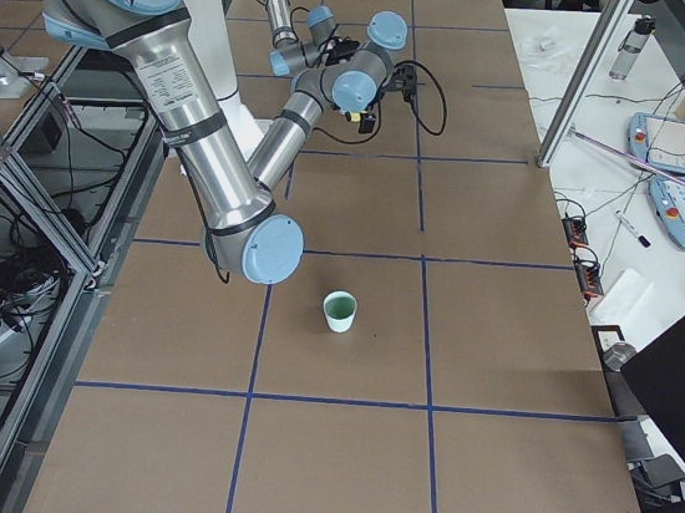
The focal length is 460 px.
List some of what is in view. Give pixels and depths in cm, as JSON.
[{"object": "clear water bottle", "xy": [634, 41], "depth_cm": 181.4}, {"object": "black monitor", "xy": [681, 384], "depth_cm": 83.9}]
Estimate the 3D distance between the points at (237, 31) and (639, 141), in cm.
159.5
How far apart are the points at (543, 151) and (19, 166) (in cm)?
177.5
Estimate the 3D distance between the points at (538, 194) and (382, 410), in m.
0.82
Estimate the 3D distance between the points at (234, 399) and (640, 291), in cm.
113.0
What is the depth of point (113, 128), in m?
2.64
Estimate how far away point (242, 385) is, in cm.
103.5
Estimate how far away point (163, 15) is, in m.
0.57
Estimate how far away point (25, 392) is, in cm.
176.9
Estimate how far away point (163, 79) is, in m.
0.61
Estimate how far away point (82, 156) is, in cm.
252.3
